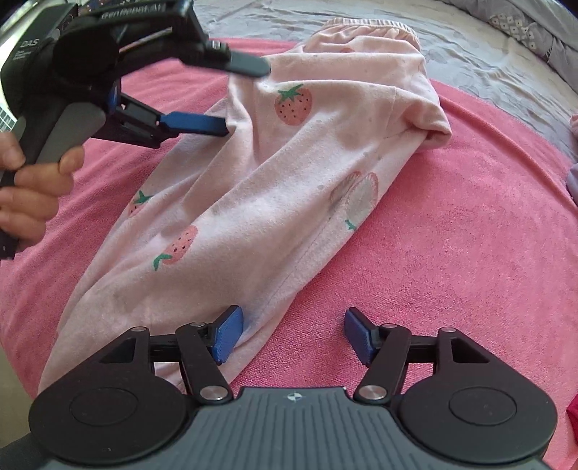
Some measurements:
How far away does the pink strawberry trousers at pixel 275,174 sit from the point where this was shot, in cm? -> 14.4
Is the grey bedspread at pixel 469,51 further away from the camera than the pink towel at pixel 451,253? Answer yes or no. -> yes
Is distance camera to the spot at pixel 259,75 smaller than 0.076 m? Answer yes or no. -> no
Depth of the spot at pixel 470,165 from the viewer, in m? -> 0.201
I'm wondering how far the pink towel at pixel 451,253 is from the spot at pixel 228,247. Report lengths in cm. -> 15.1
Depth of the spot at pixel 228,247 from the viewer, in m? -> 0.127
